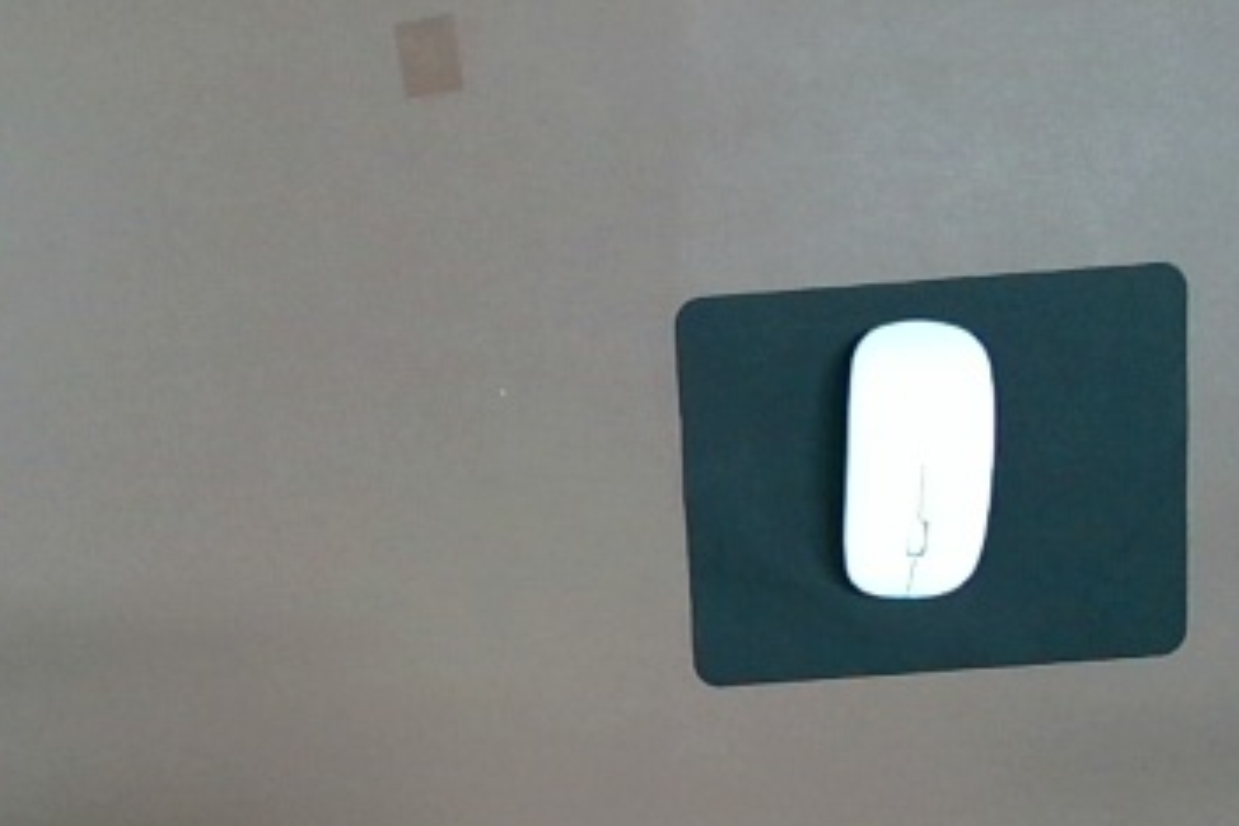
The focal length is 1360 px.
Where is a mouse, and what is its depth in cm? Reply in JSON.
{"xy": [915, 456], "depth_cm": 54.5}
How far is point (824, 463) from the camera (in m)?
0.560
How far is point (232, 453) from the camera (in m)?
0.567
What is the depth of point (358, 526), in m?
0.570
